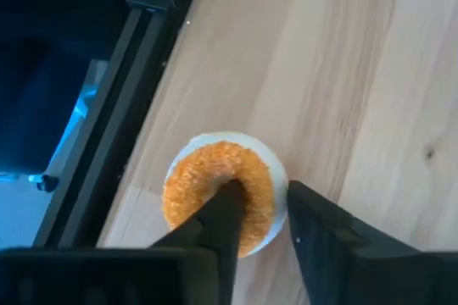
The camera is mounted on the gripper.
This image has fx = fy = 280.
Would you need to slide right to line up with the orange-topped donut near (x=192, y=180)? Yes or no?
No

